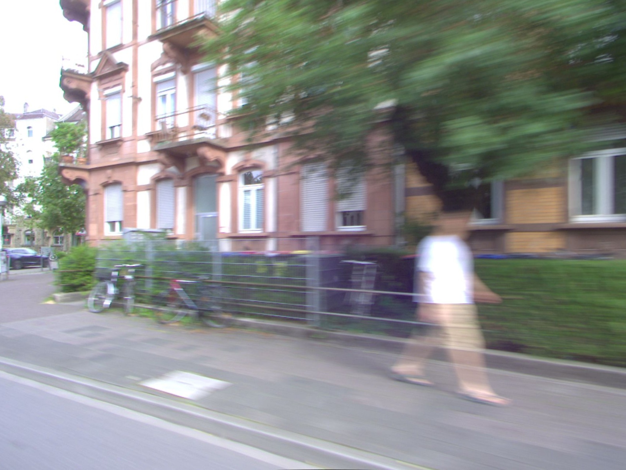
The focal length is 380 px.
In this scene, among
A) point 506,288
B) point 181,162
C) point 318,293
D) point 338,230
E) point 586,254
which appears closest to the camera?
point 506,288

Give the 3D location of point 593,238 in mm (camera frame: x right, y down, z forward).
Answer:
(5879, 67, 7910)

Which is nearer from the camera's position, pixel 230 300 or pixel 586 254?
pixel 230 300

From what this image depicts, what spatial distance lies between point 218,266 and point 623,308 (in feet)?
19.2

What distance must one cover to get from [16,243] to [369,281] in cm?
6340

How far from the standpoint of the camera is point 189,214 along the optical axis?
13937mm

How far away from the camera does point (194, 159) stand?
13.8m

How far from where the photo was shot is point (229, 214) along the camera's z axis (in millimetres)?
12965

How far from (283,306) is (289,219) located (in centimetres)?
550

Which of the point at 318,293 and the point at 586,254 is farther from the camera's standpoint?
the point at 586,254

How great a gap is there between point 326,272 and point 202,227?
8670 mm

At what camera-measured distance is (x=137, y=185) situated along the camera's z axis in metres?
15.2

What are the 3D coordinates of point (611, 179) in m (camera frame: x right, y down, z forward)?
(6.52, -1.16, 8.23)

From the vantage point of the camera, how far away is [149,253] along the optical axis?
8.17 meters

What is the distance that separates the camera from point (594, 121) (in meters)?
2.67

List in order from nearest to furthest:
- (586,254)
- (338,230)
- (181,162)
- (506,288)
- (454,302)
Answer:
(454,302) < (506,288) < (586,254) < (338,230) < (181,162)

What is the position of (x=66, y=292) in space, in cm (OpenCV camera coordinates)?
(-654, 148, 1035)

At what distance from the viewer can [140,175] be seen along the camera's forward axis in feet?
50.3

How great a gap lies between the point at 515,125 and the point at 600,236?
6311mm

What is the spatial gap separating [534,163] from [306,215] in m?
8.79

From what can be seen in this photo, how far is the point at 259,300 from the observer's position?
663 cm

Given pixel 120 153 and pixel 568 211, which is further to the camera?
pixel 120 153

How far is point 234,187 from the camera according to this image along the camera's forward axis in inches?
506
